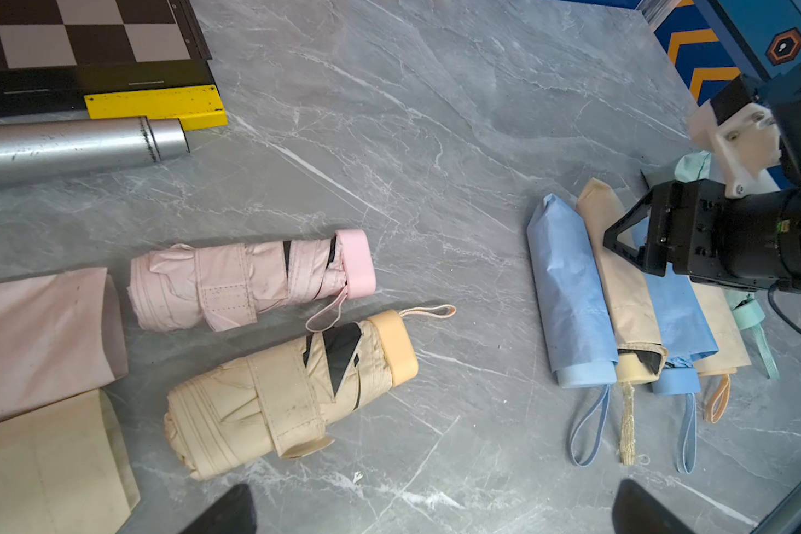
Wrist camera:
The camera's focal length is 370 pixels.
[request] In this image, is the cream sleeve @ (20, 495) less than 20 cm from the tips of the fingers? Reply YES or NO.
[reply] NO
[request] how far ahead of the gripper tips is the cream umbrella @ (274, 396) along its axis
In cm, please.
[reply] 11.4 cm
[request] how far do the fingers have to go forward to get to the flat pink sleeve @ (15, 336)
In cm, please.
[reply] 11.6 cm
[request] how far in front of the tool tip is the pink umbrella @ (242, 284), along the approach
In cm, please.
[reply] 16.2 cm
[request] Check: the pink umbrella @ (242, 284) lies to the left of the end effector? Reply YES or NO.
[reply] YES
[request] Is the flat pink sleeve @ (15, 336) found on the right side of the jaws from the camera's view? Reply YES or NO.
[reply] NO
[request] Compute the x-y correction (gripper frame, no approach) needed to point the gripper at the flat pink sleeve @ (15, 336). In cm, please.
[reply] Left: 24.2 cm; down: 2.8 cm
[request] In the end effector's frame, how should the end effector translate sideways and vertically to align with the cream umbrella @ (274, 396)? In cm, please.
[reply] Left: 10.0 cm; down: 6.8 cm
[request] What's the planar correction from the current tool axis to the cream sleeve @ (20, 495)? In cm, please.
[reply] Left: 21.3 cm; down: 8.3 cm
